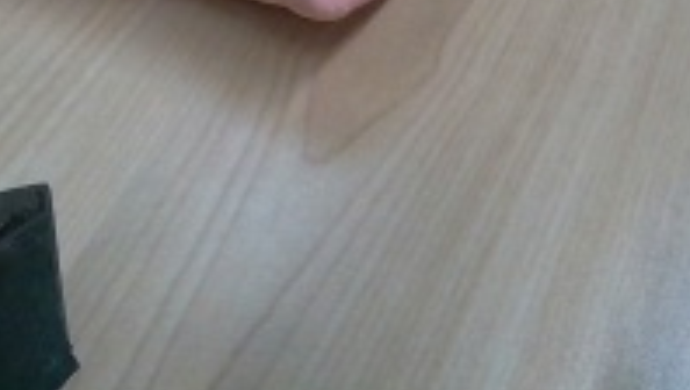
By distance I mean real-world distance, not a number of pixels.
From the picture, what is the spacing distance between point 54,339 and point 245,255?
0.146 feet

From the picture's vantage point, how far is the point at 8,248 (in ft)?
0.265

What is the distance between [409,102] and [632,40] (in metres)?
0.049

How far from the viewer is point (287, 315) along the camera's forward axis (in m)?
0.125

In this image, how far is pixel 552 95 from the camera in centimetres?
14.8

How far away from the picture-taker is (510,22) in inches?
6.28

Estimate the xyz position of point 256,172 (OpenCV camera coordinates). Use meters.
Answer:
(-0.017, -0.004, 0.141)

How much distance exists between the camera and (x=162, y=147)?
14.6 centimetres

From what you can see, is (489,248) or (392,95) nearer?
(489,248)

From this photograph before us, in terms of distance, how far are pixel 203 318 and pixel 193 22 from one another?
0.071 m

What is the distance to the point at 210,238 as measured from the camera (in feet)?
0.439

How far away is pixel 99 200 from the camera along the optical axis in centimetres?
14.0

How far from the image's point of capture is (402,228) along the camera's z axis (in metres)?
0.133

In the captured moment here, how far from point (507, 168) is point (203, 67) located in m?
0.065

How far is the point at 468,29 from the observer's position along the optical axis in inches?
6.26

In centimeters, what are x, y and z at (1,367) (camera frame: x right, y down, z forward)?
(-3.6, 1.8, 7.9)

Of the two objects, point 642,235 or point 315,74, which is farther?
point 315,74

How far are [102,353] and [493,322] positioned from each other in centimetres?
6.4

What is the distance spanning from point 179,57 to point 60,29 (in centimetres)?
2.9

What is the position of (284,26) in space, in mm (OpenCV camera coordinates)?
(-13, -36, 163)

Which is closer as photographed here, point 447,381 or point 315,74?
point 447,381
